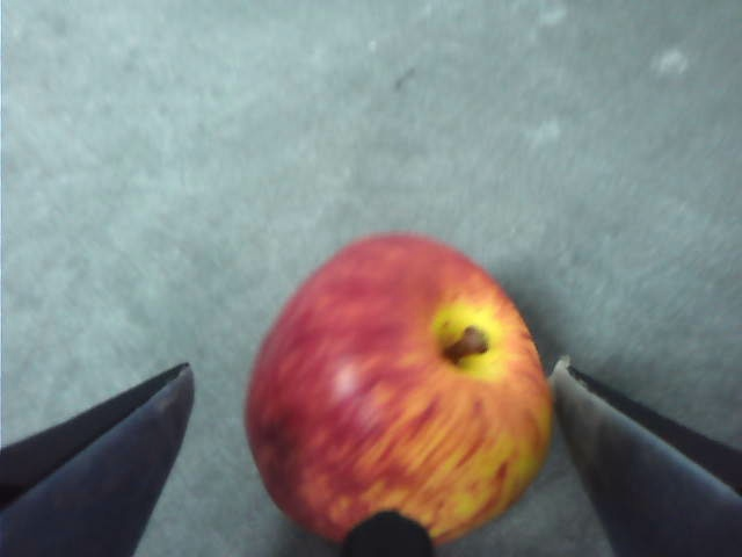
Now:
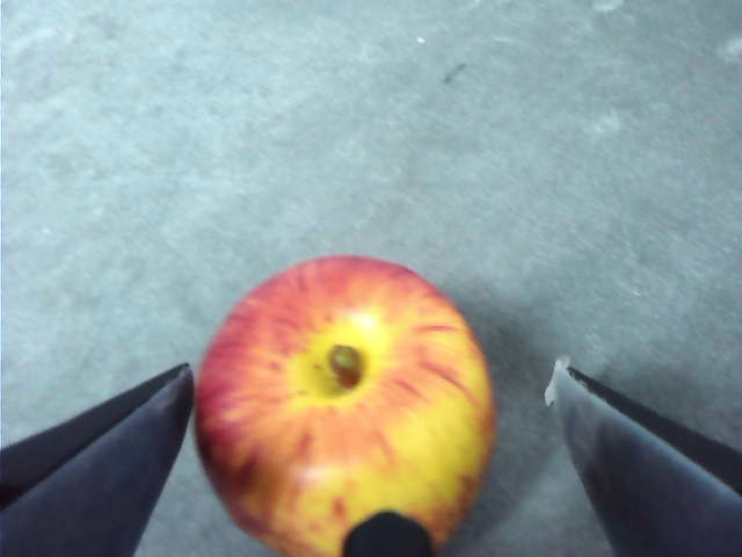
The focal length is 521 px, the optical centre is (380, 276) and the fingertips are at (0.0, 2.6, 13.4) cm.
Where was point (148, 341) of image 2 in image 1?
[91, 341]
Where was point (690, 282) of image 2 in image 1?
[619, 282]
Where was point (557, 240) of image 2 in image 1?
[496, 241]
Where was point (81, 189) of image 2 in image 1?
[26, 188]
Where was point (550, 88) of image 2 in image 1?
[495, 96]
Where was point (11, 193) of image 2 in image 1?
out of view
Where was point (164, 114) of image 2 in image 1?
[113, 113]
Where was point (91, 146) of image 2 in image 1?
[36, 145]
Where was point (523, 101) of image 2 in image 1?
[469, 108]
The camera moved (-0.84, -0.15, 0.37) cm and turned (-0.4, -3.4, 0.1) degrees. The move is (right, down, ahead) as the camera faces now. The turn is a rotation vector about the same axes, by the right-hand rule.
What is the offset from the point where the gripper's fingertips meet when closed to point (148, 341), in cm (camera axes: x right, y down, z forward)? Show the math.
In image 1: (91, 341)
Lens distortion: small
Without the rotation = (91, 341) rotated by (0.4, 3.4, -0.1) degrees = (131, 336)
Parallax in x = 131 - 148 = -17 px
Pixels from centre = 131 - 380 = -249 px
Depth = (focal length × move right - pixels from centre × move ahead) / parallax = (521 × (-0.84) - (-249) × 0.37) / (-17) = (-437.64 - (-92.13)) / (-17) = -345.51 / (-17) = 20.3 cm
Right of the camera = (x - centre x) × depth / focal length = (148 - 380) × 20.3 / 521 = -9.0 cm
Down from the camera = (y - centre y) × depth / focal length = (341 - 276) × 20.3 / 521 = 2.5 cm
Offset = (right, down, depth) - fingertips = (-9.0, 2.5, 20.3) - (0.0, 2.6, 13.4) = (-9.0, -0.1, 6.9) cm
Between the fingers? no
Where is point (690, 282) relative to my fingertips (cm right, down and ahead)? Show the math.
In image 1: (619, 282)
Lens distortion: small
Without the rotation = (619, 282) rotated by (0.4, 3.4, -0.1) degrees = (658, 278)
Parallax in x = 658 - 690 = -32 px
Pixels from centre = 658 - 380 = 278 px
Depth = (focal length × move right - pixels from centre × move ahead) / parallax = (521 × (-0.84) - 278 × 0.37) / (-32) = (-437.64 - 102.86) / (-32) = -540.5 / (-32) = 16.9 cm
Right of the camera = (x - centre x) × depth / focal length = (690 - 380) × 16.9 / 521 = 10.1 cm
Down from the camera = (y - centre y) × depth / focal length = (282 - 276) × 16.9 / 521 = 0.2 cm
Offset = (right, down, depth) - fingertips = (10.1, 0.2, 16.9) - (0.0, 2.6, 13.4) = (10.1, -2.4, 3.5) cm
Between the fingers? no
